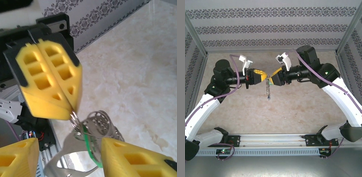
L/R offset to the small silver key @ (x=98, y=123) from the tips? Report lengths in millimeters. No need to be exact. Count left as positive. -23
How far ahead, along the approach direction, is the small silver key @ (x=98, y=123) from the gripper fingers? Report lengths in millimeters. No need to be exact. 24
